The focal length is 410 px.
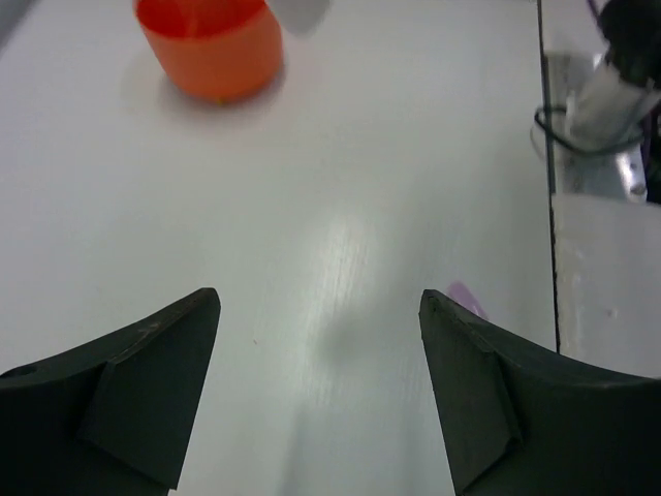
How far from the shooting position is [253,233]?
0.404 metres

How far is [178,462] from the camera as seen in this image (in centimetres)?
11.4

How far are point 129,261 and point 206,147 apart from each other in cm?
15.1

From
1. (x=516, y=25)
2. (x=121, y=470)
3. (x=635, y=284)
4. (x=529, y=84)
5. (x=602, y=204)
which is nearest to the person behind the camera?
(x=121, y=470)

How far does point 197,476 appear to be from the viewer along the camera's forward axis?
315 mm

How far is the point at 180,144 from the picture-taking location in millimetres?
454

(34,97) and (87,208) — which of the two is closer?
(87,208)

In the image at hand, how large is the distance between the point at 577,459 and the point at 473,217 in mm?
367

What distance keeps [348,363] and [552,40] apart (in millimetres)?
473

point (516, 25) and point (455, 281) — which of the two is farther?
point (516, 25)

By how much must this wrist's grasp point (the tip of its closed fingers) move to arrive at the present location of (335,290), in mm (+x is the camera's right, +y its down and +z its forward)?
(7, 18, 226)

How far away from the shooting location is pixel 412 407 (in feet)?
1.086

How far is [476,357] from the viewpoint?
9.1 centimetres

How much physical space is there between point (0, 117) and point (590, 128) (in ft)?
2.188

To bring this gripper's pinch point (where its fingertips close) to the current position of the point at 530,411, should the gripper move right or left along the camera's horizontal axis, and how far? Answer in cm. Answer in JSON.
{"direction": "right", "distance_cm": 3.9}

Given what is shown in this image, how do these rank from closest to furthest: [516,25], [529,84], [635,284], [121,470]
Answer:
[121,470] → [635,284] → [529,84] → [516,25]

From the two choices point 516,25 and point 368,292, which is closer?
point 368,292

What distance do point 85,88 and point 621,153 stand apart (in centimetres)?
62.3

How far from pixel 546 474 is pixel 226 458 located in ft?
1.009

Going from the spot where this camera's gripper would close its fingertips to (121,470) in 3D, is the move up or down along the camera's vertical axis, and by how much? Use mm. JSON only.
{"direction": "down", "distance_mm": 29}

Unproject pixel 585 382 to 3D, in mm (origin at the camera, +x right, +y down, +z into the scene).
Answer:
(38, 20, 60)

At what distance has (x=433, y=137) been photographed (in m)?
0.448

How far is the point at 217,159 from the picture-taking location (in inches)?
17.44

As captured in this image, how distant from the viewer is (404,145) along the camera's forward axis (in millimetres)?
445

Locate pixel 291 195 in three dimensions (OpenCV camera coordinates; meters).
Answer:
(-0.043, -0.060, 0.421)

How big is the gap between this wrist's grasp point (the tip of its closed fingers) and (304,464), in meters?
0.225

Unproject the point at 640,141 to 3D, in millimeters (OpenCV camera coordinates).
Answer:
(320, -117, 415)
